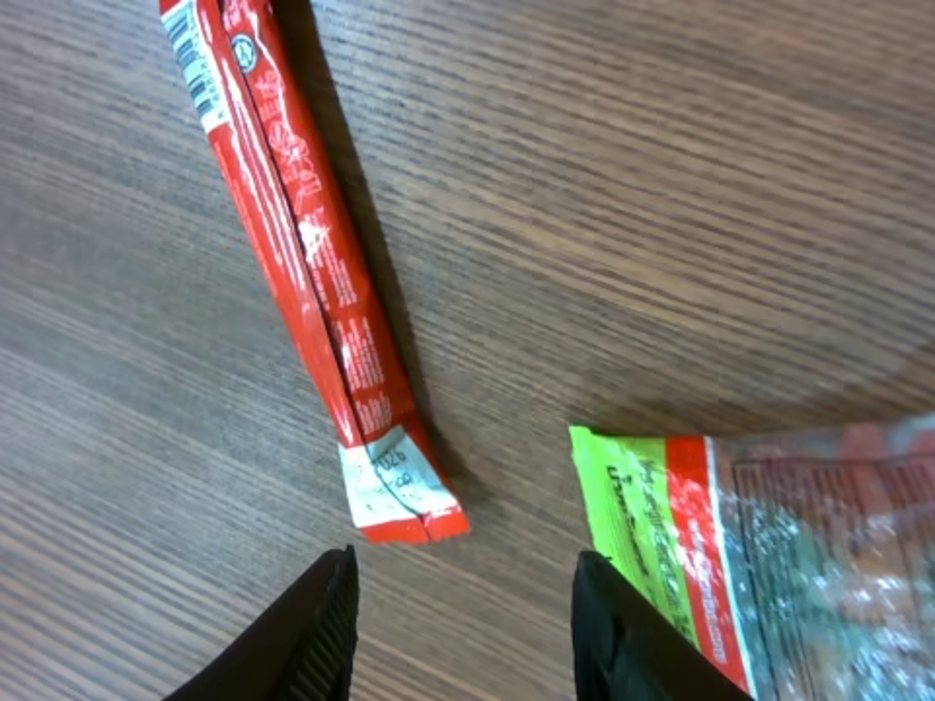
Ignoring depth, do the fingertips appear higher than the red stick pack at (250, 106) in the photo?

No.

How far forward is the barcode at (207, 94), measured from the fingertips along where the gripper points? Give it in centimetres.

Something like 8.7 centimetres.

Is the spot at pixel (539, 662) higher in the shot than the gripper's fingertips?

No.

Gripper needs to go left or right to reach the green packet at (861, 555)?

Right, no doubt.

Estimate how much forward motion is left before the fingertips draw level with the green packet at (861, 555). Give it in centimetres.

1.8 centimetres or so.

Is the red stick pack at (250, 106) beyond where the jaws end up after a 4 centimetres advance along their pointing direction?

Yes.

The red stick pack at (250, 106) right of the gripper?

No.

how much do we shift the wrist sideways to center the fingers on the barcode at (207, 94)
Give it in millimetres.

61 millimetres to the left.

